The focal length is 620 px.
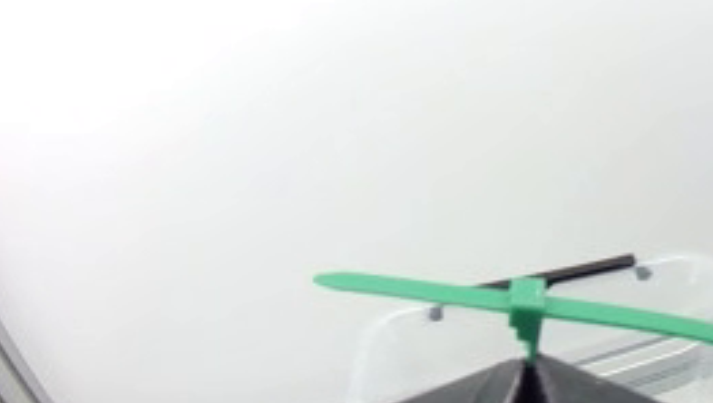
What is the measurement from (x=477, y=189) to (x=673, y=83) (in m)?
0.155

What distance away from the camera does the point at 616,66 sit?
1.217ft

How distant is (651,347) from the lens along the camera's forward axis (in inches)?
17.11

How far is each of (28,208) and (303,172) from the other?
230mm

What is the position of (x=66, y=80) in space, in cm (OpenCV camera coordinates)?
(-20.8, -8.2, 39.6)

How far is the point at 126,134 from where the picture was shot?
411mm

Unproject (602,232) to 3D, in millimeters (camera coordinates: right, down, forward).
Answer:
(179, 23, 425)

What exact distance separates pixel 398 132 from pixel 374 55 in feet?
0.174

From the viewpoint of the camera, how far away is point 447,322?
12.85 inches

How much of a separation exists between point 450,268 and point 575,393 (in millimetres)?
369

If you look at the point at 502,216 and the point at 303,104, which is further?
the point at 502,216

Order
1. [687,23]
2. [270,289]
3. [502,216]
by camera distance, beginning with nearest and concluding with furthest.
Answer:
[687,23], [502,216], [270,289]

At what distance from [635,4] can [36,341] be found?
0.550 m

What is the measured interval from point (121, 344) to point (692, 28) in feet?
1.647

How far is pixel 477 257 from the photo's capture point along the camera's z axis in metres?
0.439

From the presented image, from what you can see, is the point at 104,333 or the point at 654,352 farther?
the point at 104,333

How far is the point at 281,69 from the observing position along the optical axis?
38.6cm

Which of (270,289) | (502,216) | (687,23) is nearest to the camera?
(687,23)

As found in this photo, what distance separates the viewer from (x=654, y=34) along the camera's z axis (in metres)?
0.359

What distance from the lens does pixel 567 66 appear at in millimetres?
373

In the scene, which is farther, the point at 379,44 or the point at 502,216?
the point at 502,216

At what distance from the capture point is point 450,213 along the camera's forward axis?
1.390 ft

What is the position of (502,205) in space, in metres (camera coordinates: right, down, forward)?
(0.101, 0.003, 0.420)
